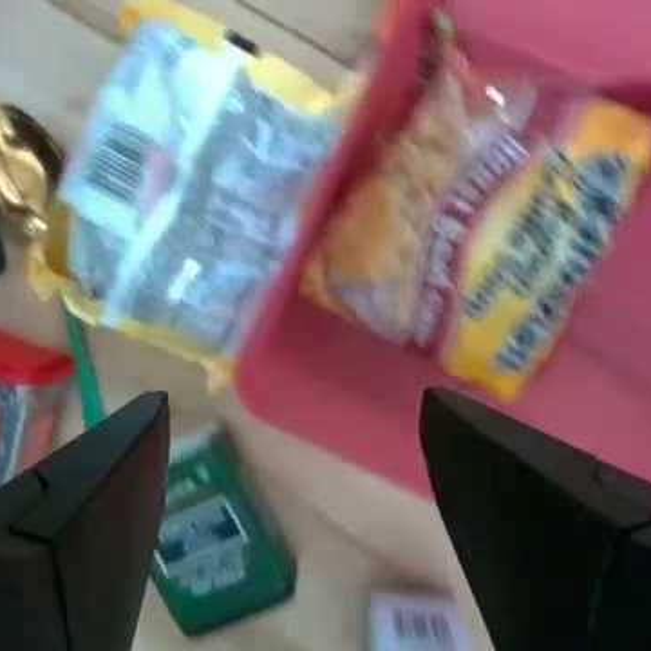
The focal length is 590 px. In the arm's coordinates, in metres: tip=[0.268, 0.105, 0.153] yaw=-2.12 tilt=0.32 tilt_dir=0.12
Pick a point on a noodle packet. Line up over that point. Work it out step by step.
Noodle packet: at (500, 245)
Going straight down, the gripper lands at: (348, 328)
Error right in the image ≈ 0.054 m
Error up in the image ≈ 0.036 m
Image right, in the arm's axes = (cos(yaw), sin(yaw)) = (cos(-2.12), sin(-2.12)) = (-0.522, -0.853)
Image up, in the arm's axes = (-sin(yaw), cos(yaw)) = (0.853, -0.522)
Move = error right * image right + error up * image up = 0.054 * (-0.522, -0.853) + 0.036 * (0.853, -0.522) = (0.003, -0.065) m
New position = tip + move = (0.268, 0.105) + (0.003, -0.065) = (0.271, 0.040) m
Distance to move = sqrt(0.003^2 + (-0.065)^2) = 0.065 m
Lined up already (within 0.02 m)? 0.065 >= 0.02, so no
